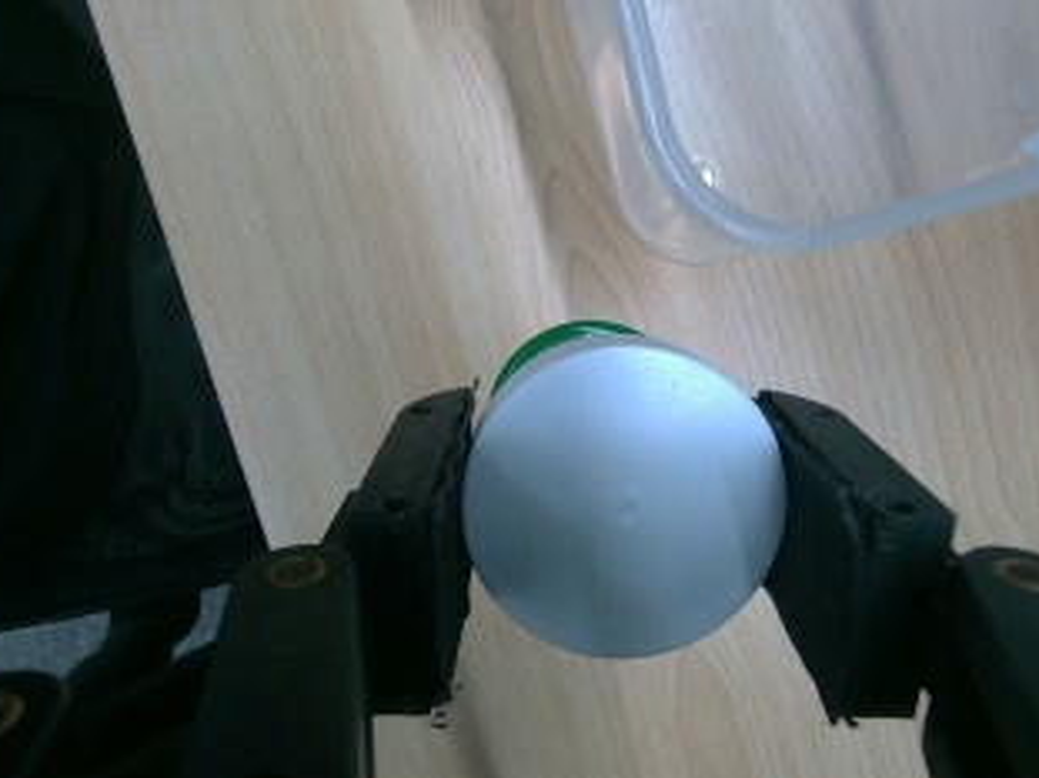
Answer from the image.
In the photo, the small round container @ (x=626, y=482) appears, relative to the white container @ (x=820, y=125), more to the left.
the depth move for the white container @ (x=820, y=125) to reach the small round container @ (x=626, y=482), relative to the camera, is closer
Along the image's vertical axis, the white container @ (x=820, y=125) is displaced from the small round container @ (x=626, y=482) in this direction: up.
